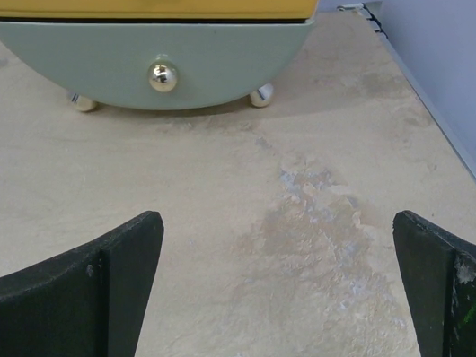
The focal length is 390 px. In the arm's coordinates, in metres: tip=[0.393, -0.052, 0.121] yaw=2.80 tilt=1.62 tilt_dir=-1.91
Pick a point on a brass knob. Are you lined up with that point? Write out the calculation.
Brass knob: pixel (163, 76)
Where the gripper would land if it went straight down: (269, 326)
Gap right in the picture ≈ -0.081 m
Gap up in the picture ≈ 0.152 m
Picture right, in the arm's axes = (cos(yaw), sin(yaw)) = (cos(2.80), sin(2.80)) = (-0.942, 0.335)
Picture up, in the arm's axes = (-sin(yaw), cos(yaw)) = (-0.335, -0.942)
Move = gap right × picture right + gap up × picture up = -0.081 × (-0.942, 0.335) + 0.152 × (-0.335, -0.942) = (0.025, -0.170) m
New position = tip + move = (0.393, -0.052) + (0.025, -0.170) = (0.418, -0.222) m
Distance to move = √(0.025² + (-0.170)²) = 0.172 m
Lined up (within 0.02 m)? 0.172 ≥ 0.02, so no
